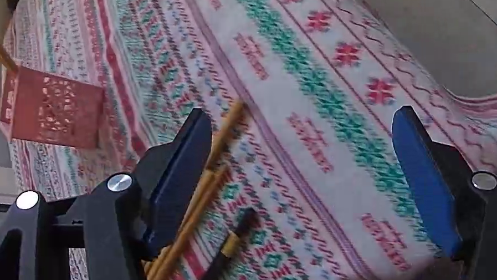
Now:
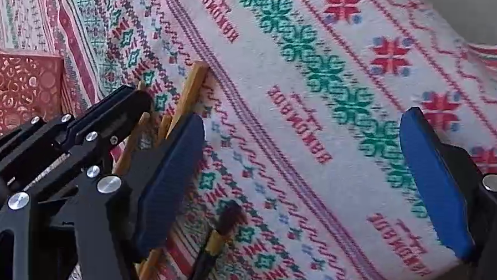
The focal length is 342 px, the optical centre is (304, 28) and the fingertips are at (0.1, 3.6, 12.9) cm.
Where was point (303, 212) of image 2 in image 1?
[308, 214]
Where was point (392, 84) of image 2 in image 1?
[380, 111]
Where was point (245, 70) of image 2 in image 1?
[271, 101]
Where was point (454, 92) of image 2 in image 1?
[426, 117]
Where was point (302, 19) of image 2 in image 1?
[317, 64]
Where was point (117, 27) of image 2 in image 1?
[163, 65]
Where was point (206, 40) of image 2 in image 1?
[242, 78]
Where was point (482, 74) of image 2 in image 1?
[450, 105]
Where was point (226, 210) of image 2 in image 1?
[244, 216]
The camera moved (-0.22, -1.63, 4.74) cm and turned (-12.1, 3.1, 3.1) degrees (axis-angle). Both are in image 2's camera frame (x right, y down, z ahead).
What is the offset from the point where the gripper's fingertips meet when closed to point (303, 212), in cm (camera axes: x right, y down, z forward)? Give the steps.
Same point in image 1: (308, 214)
Lens distortion: large, but it mostly cancels out here
With the camera's turn undone = (308, 214) rotated by (12.1, -3.1, -3.1) degrees = (297, 129)
Shift in y = 129 - 212 = -83 px
Pixels from centre = 129 - 28 = 101 px
Depth = (focal length · move down - pixels from centre · move ahead) / shift = (342 · (-1.63) - 101 · 4.74) / (-83) = (-557.46 - 478.74) / (-83) = -1036.2 / (-83) = 12.5 cm
Right of the camera ≈ 0.0 cm
Down from the camera ≈ 7.4 cm
From the fingertips = (right, down, depth) - fingertips = (0.0, 7.4, 12.5) - (0.1, 3.6, 12.9) = (-0.1, 3.8, -0.4) cm
If I closed now, would that point be between the fingertips? no
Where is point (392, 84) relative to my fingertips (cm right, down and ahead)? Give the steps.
Same point in image 1: (380, 111)
Lens distortion: small
With the camera's turn undone = (380, 111) rotated by (12.1, -3.1, -3.1) degrees = (361, 33)
Shift in y = 33 - 84 = -51 px
Pixels from centre = 33 - 28 = 5 px
Depth = (focal length · move down - pixels from centre · move ahead) / shift = (342 · (-1.63) - 5 · 4.74) / (-51) = (-557.46 - 23.7) / (-51) = -581.16 / (-51) = 11.4 cm
Right of the camera = (x - centre x) · depth / focal length = (392 - 304) · 11.4 / 342 = 2.9 cm
Down from the camera = (y - centre y) · depth / focal length = (84 - 28) · 11.4 / 342 = 1.9 cm
From the fingertips = (right, down, depth) - fingertips = (2.9, 1.9, 11.4) - (0.1, 3.6, 12.9) = (2.8, -1.7, -1.5) cm
If I closed now, would that point be between the fingertips? no
